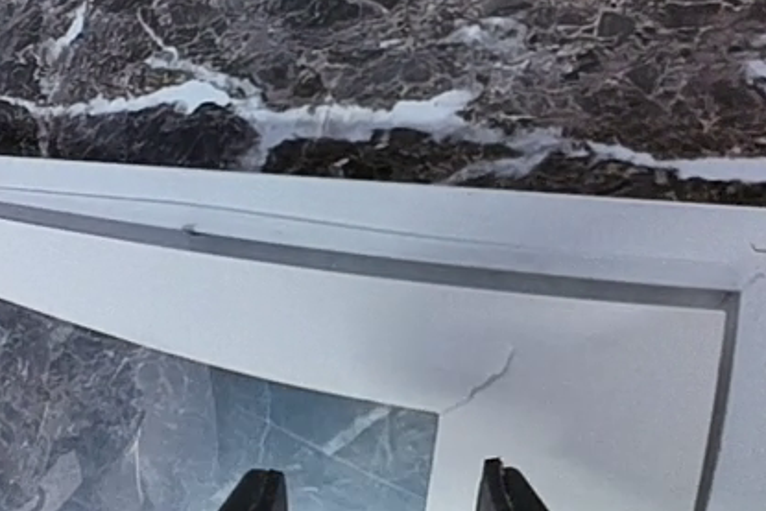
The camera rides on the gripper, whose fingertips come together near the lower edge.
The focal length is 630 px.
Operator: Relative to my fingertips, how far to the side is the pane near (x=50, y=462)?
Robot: Left 112mm.
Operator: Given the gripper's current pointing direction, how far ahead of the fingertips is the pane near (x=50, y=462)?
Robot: About 57mm.
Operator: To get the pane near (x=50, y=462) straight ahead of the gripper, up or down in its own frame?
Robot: Down.
